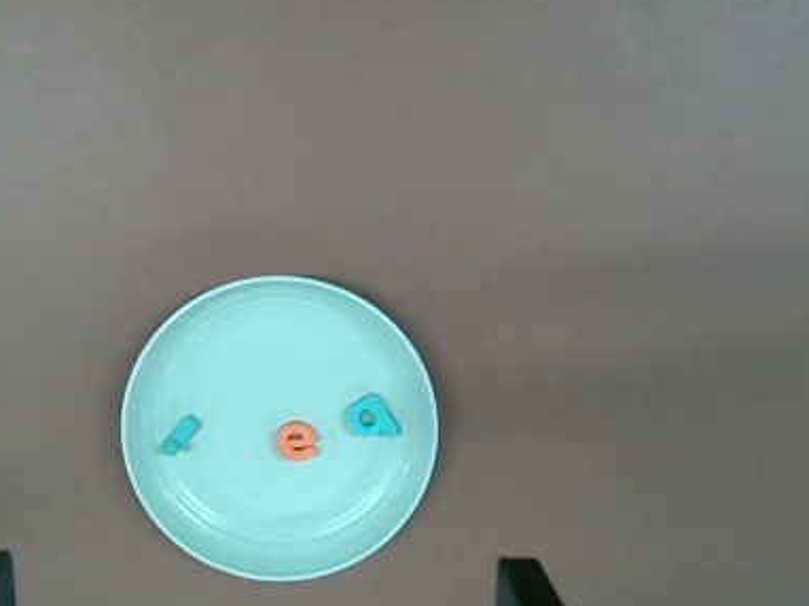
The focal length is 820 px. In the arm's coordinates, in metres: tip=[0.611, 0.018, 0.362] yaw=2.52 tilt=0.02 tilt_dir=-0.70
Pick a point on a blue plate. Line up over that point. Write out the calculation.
Blue plate: at (265, 352)
Where the gripper would land: (304, 306)
Gap right in the image ≈ -0.026 m
Gap up in the image ≈ -0.029 m
Image right, in the arm's axes = (cos(yaw), sin(yaw)) = (cos(2.52), sin(2.52)) = (-0.813, 0.582)
Image up, in the arm's axes = (-sin(yaw), cos(yaw)) = (-0.582, -0.813)
Move = gap right × image right + gap up × image up = -0.026 × (-0.813, 0.582) + (-0.029) × (-0.582, -0.813) = (0.038, 0.008) m
Target = tip + move = (0.611, 0.018) + (0.038, 0.008) = (0.649, 0.026) m
Length of the move = √(0.038² + 0.008²) = 0.039 m
Lined up to begin with (within 0.02 m)? 0.039 ≥ 0.02, so no
